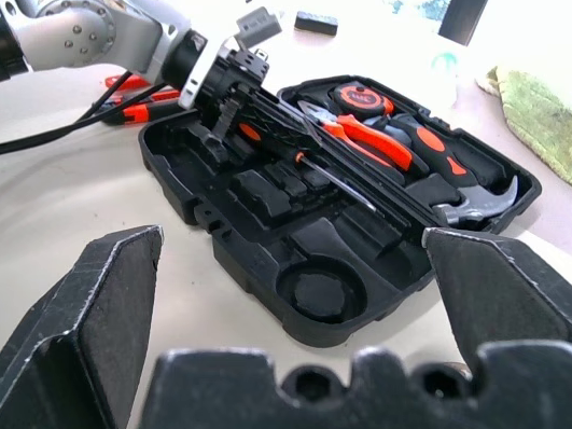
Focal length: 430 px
<question>In this picture, how far from the camera is the spot at pixel (283, 224), in inches?</question>
<answer>12.5</answer>
<question>How far is the hammer at (482, 198) from where the picture was taken, in inches?</question>
<answer>14.3</answer>
<question>The spot at pixel (251, 219) — depth, in inches?</question>
<answer>12.5</answer>
<question>Judging from the image, how far is the spot at pixel (112, 110) from the hammer at (482, 198), in inches?</question>
<answer>13.0</answer>
